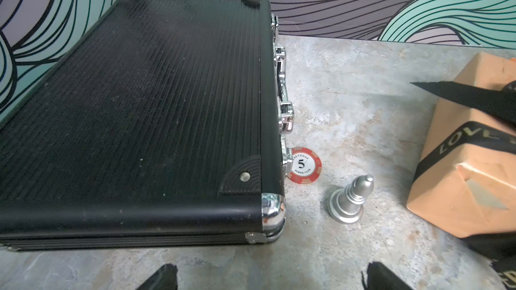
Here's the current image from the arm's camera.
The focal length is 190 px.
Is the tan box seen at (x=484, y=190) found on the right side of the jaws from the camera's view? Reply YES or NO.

YES.

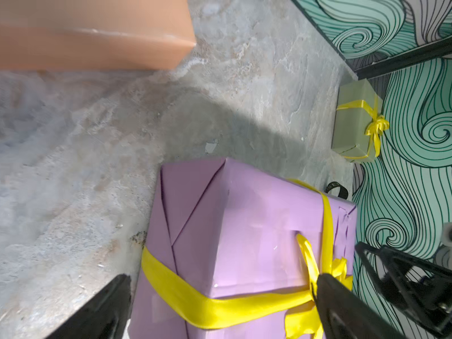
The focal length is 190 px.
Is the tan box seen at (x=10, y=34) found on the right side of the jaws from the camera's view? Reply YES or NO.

NO.

